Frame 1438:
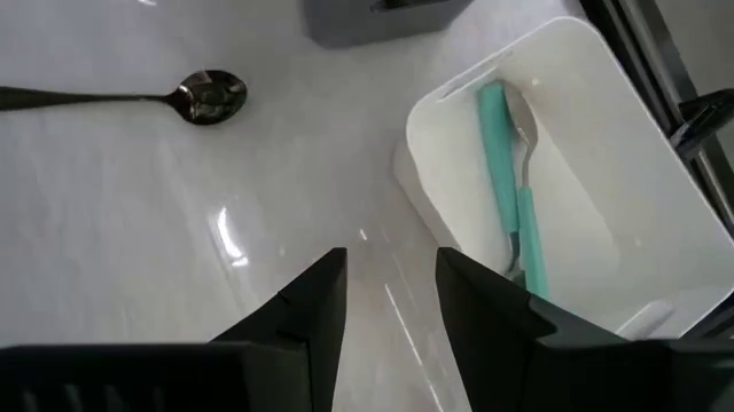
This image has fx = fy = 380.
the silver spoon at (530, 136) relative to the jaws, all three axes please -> 4.3in right / 0.3in up / 7.0in forward.
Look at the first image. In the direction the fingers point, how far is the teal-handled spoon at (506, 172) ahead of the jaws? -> 6.8in.
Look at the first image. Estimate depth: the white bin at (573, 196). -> 11.7in.
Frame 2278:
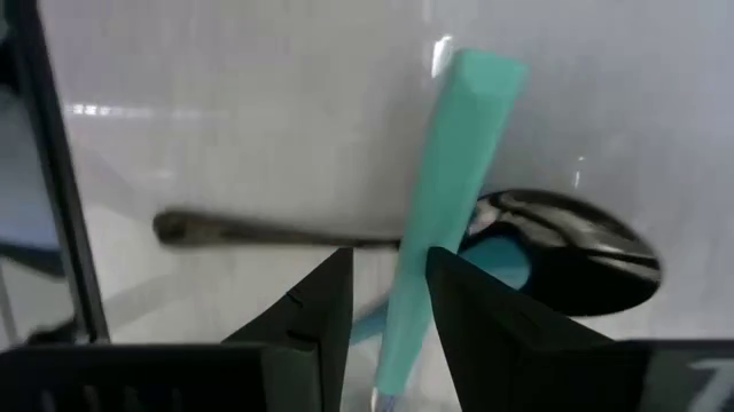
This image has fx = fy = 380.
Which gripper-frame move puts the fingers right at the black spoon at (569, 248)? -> 1.9in right / 0.3in up / 0.0in back.
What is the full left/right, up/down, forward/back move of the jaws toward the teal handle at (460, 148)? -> 0.6in right / 1.4in up / 0.1in forward.
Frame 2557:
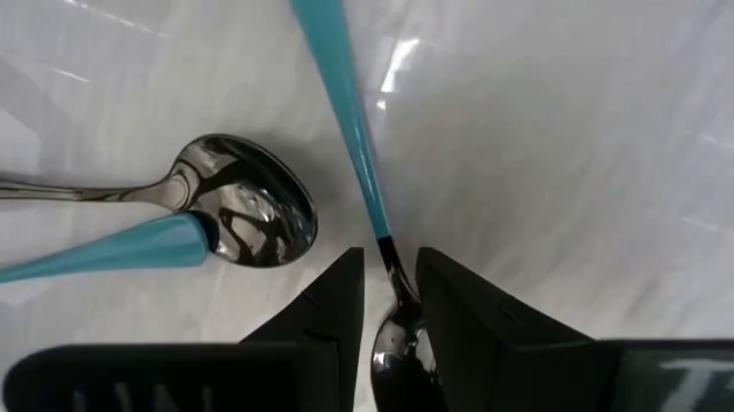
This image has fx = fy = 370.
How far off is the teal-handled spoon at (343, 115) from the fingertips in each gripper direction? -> 0.6in left / 1.7in up / 0.1in forward.
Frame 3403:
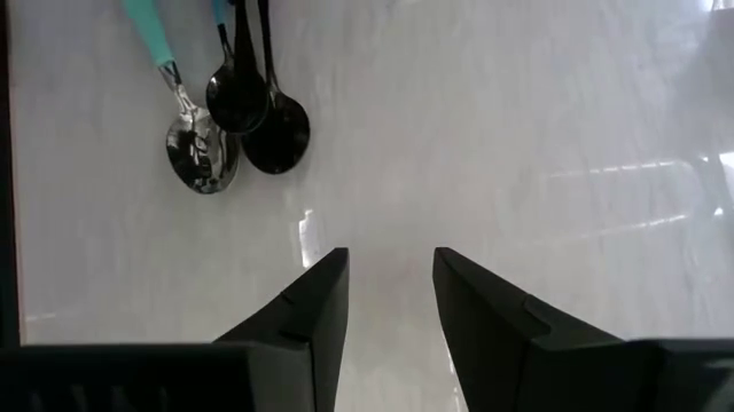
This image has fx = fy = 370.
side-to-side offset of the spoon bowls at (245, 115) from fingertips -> 2.9in left.
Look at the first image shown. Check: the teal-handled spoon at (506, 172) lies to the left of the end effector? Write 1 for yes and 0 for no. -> 0
